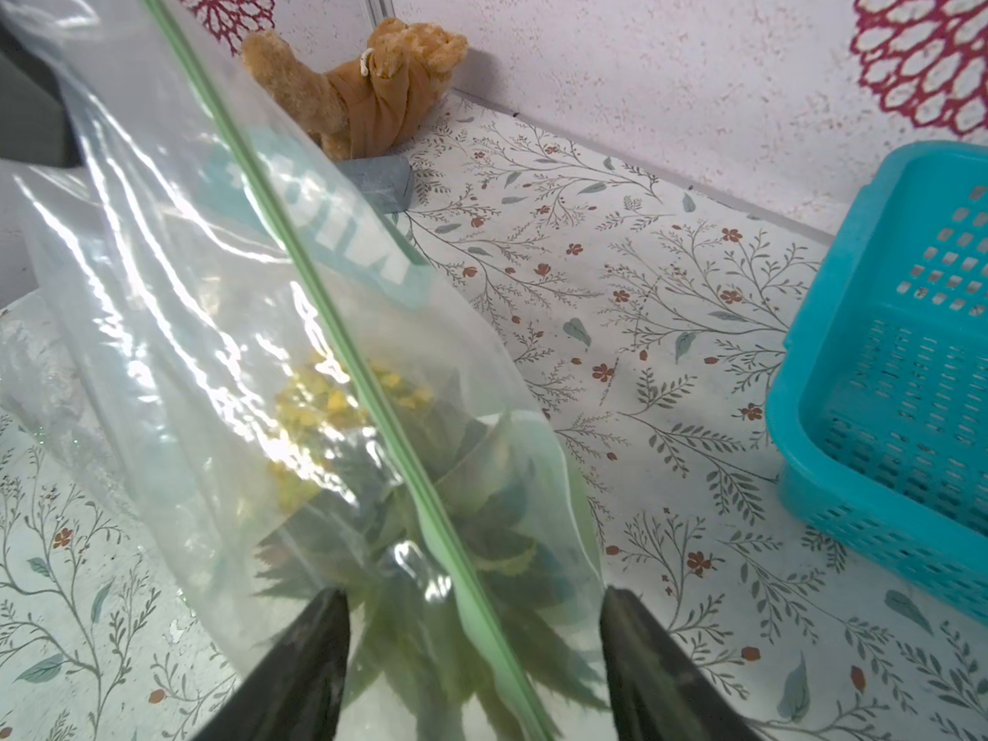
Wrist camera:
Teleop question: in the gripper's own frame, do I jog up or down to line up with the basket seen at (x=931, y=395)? down
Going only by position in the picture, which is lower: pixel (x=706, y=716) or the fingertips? pixel (x=706, y=716)
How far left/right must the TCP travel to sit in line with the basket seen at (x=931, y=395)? right: 12.5 in
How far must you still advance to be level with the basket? approx. 7.9 in
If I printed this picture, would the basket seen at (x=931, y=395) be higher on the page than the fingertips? yes
